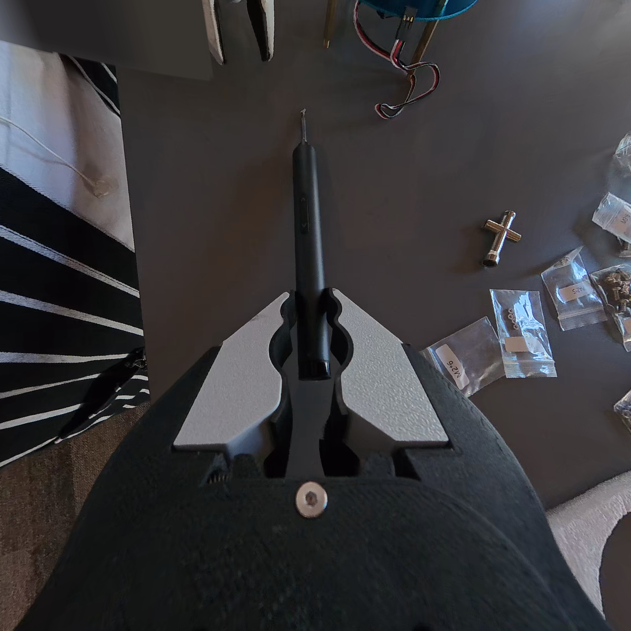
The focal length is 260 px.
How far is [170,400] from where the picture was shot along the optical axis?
0.075 metres

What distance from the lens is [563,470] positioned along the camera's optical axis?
175 mm

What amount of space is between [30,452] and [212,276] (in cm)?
22.9

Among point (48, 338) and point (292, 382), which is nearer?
point (292, 382)

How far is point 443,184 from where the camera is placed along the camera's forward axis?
0.664 feet

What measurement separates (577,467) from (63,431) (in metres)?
0.415

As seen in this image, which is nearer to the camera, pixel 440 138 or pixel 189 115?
pixel 189 115

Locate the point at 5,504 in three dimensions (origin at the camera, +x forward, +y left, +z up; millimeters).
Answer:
(959, 1122, -686)

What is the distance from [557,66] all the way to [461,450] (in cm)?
35.7

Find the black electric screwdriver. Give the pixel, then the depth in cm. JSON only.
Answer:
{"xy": [307, 218], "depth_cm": 15.6}

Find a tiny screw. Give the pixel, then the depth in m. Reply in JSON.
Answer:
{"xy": [302, 112], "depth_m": 0.197}

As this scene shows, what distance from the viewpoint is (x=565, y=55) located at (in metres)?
0.240

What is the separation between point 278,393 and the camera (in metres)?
0.076

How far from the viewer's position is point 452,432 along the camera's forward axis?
66 mm

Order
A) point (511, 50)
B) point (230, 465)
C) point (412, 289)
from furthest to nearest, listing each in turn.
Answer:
point (511, 50), point (412, 289), point (230, 465)

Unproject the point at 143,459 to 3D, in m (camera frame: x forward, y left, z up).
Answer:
(0.061, 0.039, -0.033)

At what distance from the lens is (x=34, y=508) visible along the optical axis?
967 millimetres

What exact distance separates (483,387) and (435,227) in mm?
118

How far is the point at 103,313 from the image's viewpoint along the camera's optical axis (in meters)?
0.233
